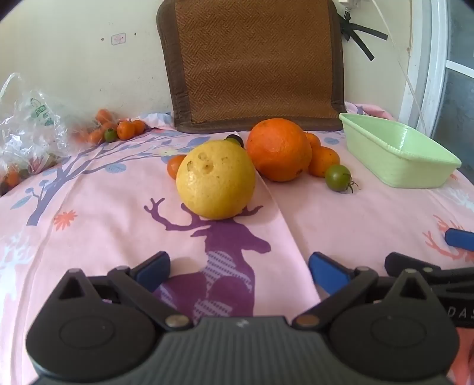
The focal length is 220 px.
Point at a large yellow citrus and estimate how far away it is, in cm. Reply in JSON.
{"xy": [216, 175], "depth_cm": 15.3}
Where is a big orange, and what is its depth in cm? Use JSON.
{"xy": [278, 147], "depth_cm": 19.9}
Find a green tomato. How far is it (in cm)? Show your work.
Pixel: (338, 178)
Opposite edges: (339, 192), (340, 164)
Apparent size = sqrt((340 - 339)^2 + (192 - 164)^2) = 28 px
Actual size ≈ 2.8 cm
Depth = focal length * actual size / apparent size = 220 * 2.8 / 28 = 22.0 cm
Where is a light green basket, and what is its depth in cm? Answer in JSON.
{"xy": [403, 158], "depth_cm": 18.6}
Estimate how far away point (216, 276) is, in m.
0.14
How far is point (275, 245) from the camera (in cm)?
16.2
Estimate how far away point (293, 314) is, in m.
0.12
